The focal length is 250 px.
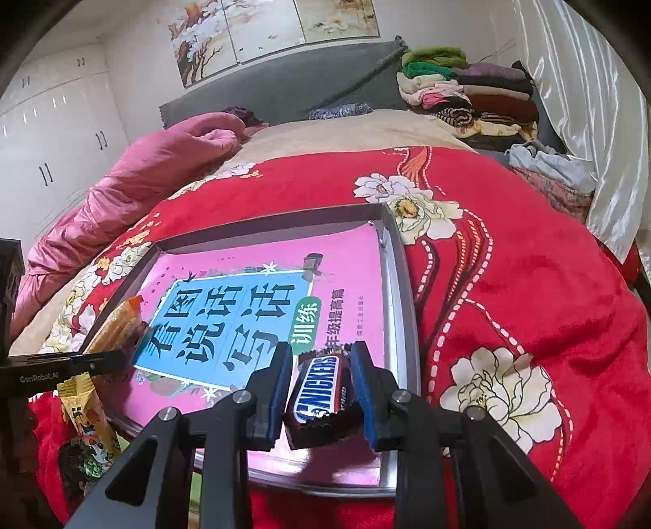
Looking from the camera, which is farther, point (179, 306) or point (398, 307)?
point (179, 306)

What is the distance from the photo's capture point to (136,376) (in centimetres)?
16.4

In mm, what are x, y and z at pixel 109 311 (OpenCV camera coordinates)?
(-246, 31, 208)

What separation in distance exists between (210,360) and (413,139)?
704 mm

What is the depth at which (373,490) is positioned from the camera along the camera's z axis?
7.4 centimetres

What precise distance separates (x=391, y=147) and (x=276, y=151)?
0.379m

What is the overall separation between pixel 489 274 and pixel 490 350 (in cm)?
6.1

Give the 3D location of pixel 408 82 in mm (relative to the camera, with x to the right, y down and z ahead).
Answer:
(578, -1361, 1197)

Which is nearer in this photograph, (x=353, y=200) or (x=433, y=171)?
(x=353, y=200)

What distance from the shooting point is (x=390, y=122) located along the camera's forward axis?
33.36 inches

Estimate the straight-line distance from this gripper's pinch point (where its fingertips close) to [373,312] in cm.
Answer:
5.4

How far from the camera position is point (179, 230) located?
1.187 ft

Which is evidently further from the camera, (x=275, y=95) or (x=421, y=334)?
(x=275, y=95)

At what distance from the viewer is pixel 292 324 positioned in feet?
0.586

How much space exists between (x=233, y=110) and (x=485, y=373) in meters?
1.992

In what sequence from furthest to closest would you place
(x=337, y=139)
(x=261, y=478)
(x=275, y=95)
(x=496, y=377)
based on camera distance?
(x=275, y=95)
(x=337, y=139)
(x=496, y=377)
(x=261, y=478)

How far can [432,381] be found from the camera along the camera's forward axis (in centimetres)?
12.7

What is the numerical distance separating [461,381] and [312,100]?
6.571 feet

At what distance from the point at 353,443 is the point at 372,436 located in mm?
56

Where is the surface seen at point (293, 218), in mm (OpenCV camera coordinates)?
(-30, -69, 250)

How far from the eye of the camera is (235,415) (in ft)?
0.212

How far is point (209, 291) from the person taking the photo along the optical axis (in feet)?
0.740

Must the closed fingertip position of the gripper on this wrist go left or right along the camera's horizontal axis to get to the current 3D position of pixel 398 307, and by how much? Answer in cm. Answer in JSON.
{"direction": "right", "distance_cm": 4.8}

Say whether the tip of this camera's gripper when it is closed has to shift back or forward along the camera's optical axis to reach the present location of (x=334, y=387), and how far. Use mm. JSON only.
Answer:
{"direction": "back", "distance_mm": 39}

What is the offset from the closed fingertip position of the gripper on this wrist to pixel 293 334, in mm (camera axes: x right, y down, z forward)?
(-22, -2, 42)

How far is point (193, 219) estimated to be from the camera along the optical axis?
1.263 feet

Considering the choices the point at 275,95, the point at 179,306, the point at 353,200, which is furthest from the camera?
the point at 275,95
